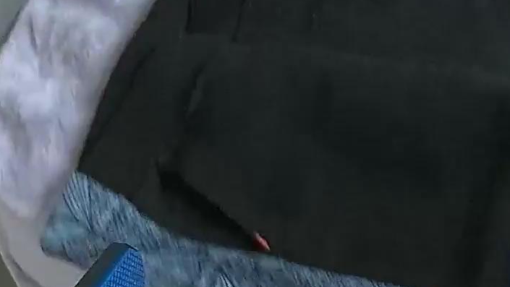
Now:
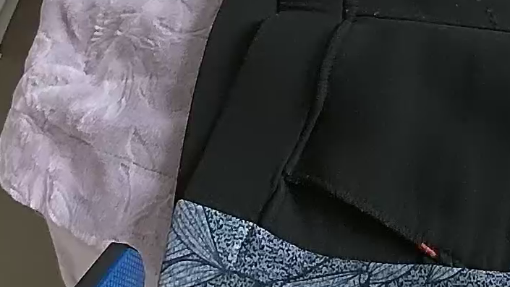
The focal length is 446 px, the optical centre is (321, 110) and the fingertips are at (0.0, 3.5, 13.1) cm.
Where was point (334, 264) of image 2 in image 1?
[181, 242]
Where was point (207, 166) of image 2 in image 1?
[98, 150]
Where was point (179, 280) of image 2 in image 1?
[58, 236]
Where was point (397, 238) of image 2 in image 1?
[236, 228]
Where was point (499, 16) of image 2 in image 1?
[375, 44]
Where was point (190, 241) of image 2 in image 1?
[73, 206]
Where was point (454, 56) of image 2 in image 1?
[313, 76]
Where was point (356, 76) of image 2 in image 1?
[227, 90]
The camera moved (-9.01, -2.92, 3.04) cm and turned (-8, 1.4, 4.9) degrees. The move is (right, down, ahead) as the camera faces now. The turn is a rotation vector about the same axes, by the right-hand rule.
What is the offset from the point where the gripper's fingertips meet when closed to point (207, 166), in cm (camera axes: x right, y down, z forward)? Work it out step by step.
In image 1: (98, 150)
Lens distortion: too large to triangulate
Depth ≈ 24.1 cm
Right of the camera ≈ -6.4 cm
Down from the camera ≈ 3.1 cm
Offset = (right, down, depth) − fingertips = (-6.4, 3.1, 24.1) − (0.0, 3.5, 13.1) = (-6.4, -0.4, 11.0) cm
Between the fingers? no
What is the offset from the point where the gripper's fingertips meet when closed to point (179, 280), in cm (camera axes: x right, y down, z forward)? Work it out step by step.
In image 1: (58, 236)
Lens distortion: too large to triangulate
Depth ≈ 21.5 cm
Right of the camera ≈ -7.5 cm
Down from the camera ≈ 9.0 cm
Offset = (right, down, depth) − fingertips = (-7.5, 9.0, 21.5) − (0.0, 3.5, 13.1) = (-7.5, 5.5, 8.4) cm
Between the fingers? no
